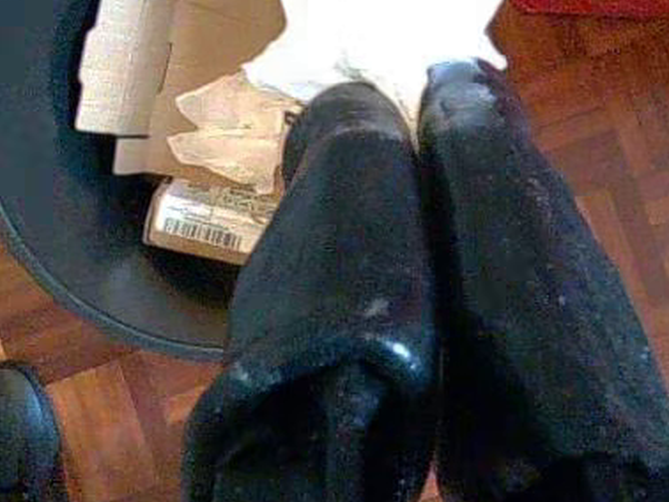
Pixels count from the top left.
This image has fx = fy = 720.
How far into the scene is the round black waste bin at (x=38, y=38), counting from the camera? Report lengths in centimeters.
42.9
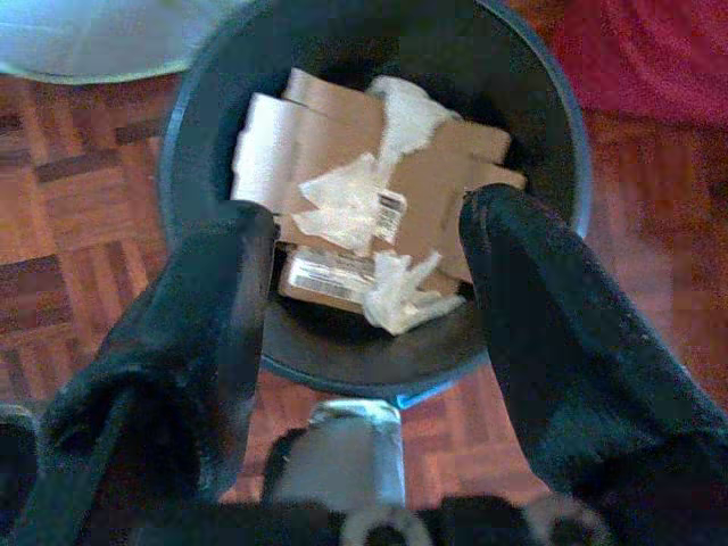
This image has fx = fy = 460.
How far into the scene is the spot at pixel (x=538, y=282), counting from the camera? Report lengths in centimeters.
6.6
